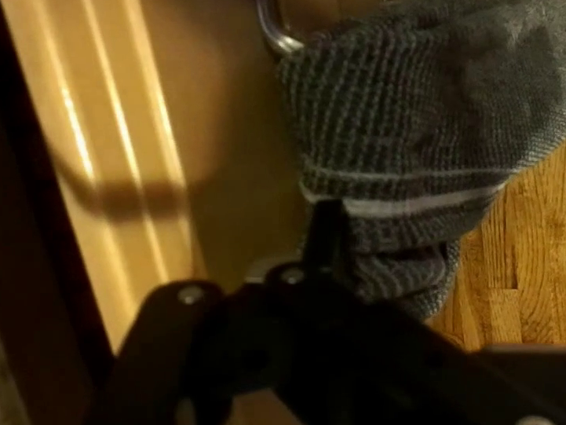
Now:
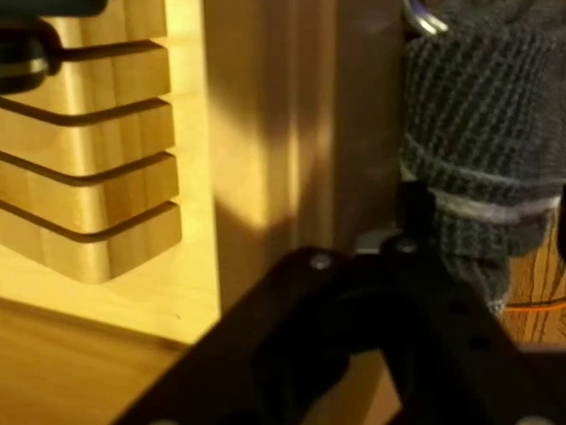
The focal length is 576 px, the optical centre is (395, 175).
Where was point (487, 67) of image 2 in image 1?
moved
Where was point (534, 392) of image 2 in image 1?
on the gripper
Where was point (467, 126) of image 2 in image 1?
moved
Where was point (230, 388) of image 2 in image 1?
on the gripper
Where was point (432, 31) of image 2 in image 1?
moved
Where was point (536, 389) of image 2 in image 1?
on the gripper
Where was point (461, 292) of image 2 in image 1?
on the gripper
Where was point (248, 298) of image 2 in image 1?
on the gripper
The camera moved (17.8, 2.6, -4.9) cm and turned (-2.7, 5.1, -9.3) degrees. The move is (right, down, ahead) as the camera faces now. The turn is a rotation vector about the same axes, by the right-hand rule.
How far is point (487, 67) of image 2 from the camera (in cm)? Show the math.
Same point in image 1: it moved, so can't triangulate
Depth ≈ 16.4 cm
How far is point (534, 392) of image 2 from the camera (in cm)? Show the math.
Same point in image 1: it moves with the camera, so can't triangulate
Depth ≈ 7.6 cm
